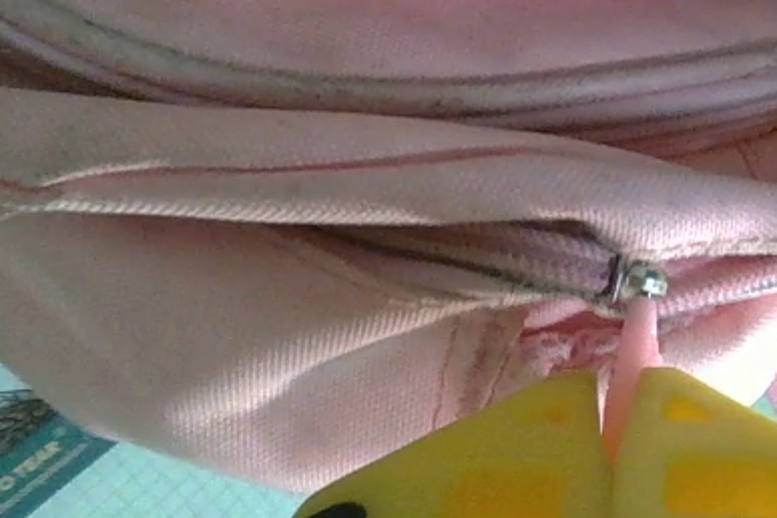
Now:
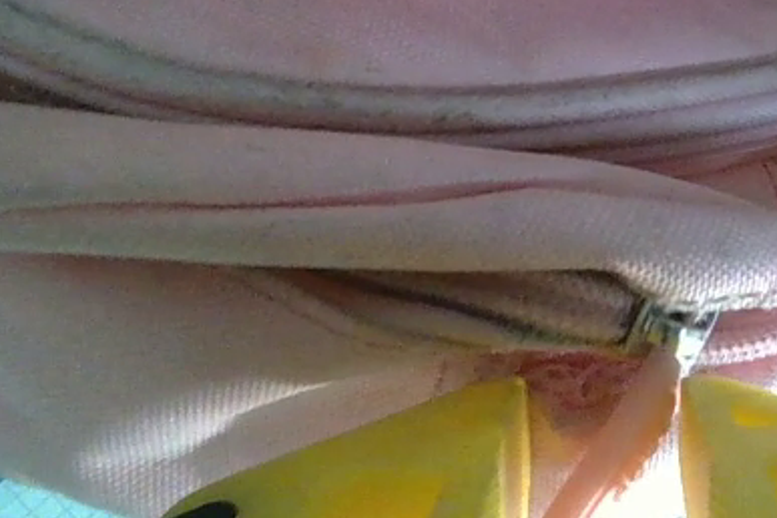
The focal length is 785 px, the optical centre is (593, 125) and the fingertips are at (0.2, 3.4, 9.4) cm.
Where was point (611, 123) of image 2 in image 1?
[586, 107]
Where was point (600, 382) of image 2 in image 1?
[586, 345]
